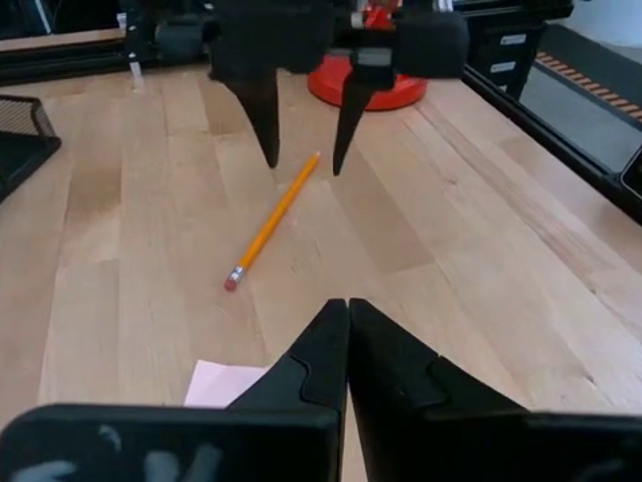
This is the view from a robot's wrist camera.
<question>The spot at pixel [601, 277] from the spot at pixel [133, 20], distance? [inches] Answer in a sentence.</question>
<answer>In the real scene, the spot at pixel [601, 277] and the spot at pixel [133, 20] are separated by 25.5 inches, point to point.</answer>
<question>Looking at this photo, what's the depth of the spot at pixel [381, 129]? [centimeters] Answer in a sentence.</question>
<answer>From where the picture was taken, the spot at pixel [381, 129] is about 47.5 centimeters away.</answer>
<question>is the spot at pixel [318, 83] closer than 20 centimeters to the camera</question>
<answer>No.</answer>
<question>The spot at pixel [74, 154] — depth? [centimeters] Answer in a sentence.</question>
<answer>In camera coordinates, the spot at pixel [74, 154] has a depth of 42.9 centimeters.</answer>
